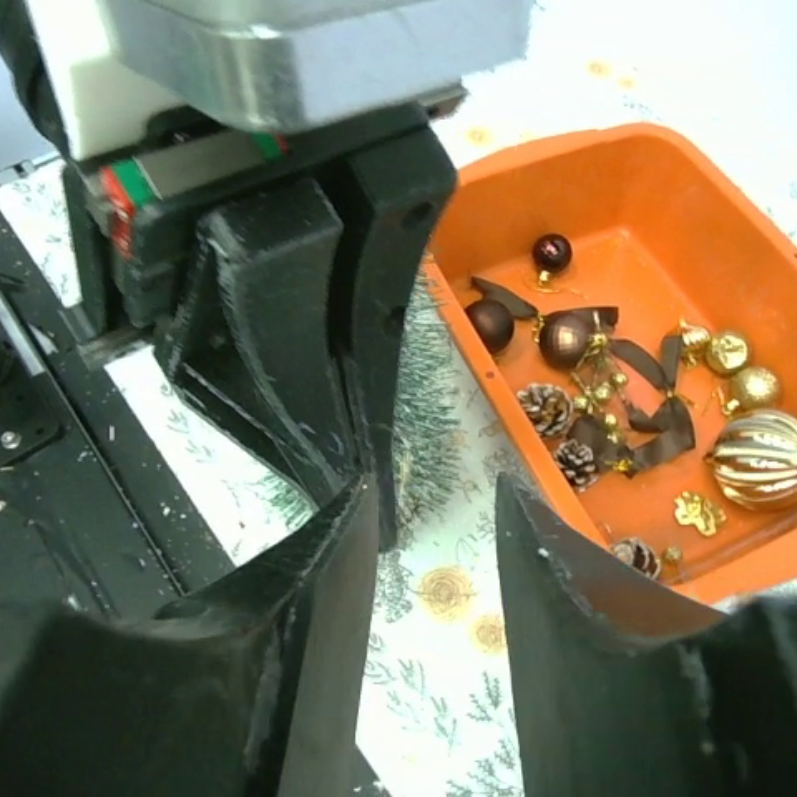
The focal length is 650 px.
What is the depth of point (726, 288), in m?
0.564
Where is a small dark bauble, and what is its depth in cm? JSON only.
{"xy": [493, 322], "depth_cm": 54.0}
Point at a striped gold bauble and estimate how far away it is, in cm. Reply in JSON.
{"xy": [762, 457], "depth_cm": 45.7}
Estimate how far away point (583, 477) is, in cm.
48.9
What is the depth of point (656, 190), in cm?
59.9
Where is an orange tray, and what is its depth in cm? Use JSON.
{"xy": [671, 241], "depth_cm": 60.5}
